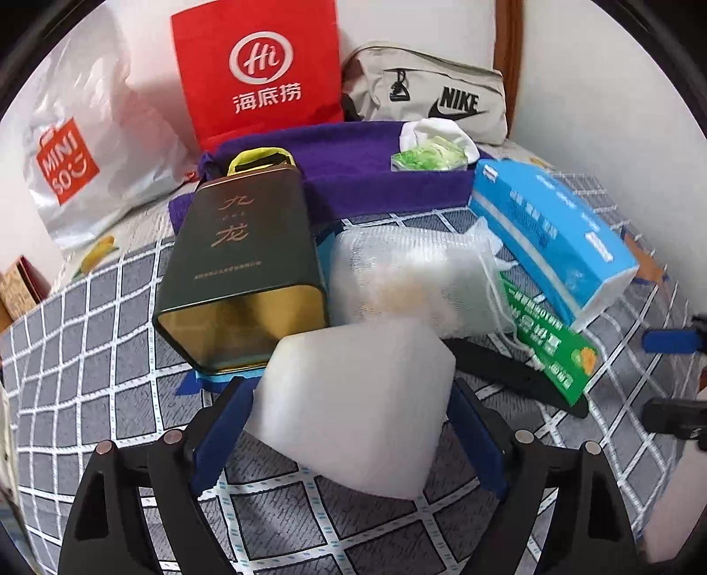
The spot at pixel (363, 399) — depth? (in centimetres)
Approximately 7.7 centimetres.
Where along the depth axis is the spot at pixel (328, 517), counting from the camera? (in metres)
The spot at pixel (328, 517) sits about 0.094 metres away.
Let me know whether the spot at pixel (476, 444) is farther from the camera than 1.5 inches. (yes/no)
yes
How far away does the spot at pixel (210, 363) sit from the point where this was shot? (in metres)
Estimated at 0.134 metres.
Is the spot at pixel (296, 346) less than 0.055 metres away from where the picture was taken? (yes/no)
no
